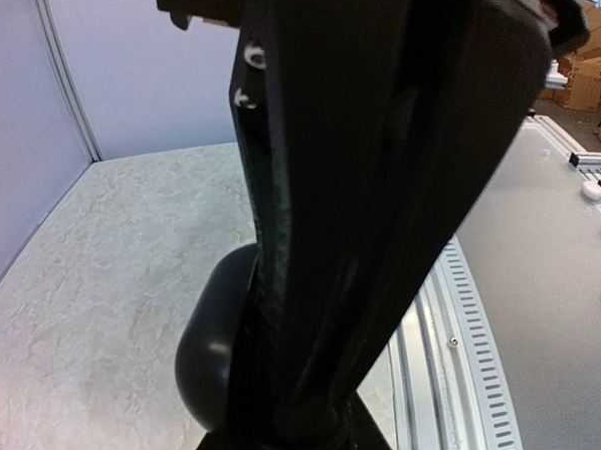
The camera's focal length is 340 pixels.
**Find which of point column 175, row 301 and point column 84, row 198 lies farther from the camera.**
point column 84, row 198

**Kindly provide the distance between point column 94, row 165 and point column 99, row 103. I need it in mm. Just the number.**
171

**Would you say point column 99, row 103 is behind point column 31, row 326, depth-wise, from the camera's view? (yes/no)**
Yes.

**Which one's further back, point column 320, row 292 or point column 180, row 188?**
point column 180, row 188

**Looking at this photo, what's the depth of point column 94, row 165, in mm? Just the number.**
814

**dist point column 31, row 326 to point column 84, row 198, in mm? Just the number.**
365

